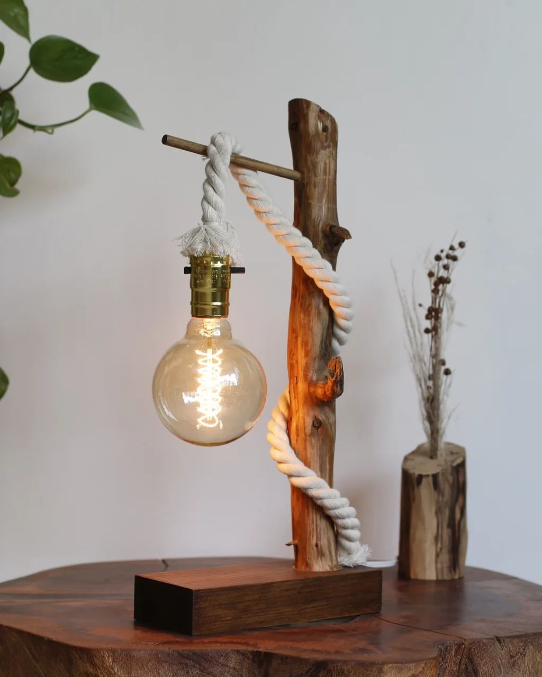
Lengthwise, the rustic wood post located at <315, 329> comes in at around 40.6 cm.
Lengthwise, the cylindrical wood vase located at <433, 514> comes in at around 13.4 cm.
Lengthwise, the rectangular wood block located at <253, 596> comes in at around 20.0 cm.
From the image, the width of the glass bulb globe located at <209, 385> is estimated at 9.2 cm.
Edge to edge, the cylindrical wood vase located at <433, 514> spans 6.2 cm.
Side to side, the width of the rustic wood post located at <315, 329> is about 3.5 cm.
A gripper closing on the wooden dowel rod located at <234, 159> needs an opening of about 0.9 cm.
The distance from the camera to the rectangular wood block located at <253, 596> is 102.1 cm.
